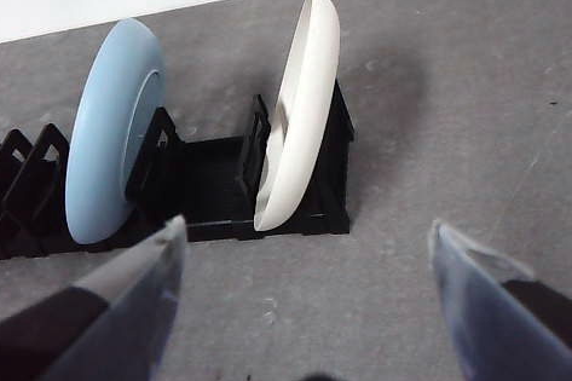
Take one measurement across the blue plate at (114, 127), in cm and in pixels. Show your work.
Actual size ≈ 18.6 cm
Opposite edges: (78, 243), (144, 25)
Apparent size = √((144 - 78)² + (243 - 25)²) = 228 px
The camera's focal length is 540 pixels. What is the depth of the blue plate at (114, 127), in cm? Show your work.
Distance from the camera = focal length · actual size / apparent size = 540 · 18.6 / 228 = 44.1 cm
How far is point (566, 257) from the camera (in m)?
0.397
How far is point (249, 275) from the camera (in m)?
0.464
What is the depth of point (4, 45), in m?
0.879
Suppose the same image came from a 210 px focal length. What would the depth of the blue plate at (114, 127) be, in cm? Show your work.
Distance from the camera = focal length · actual size / apparent size = 210 · 18.6 / 228 = 17.1 cm
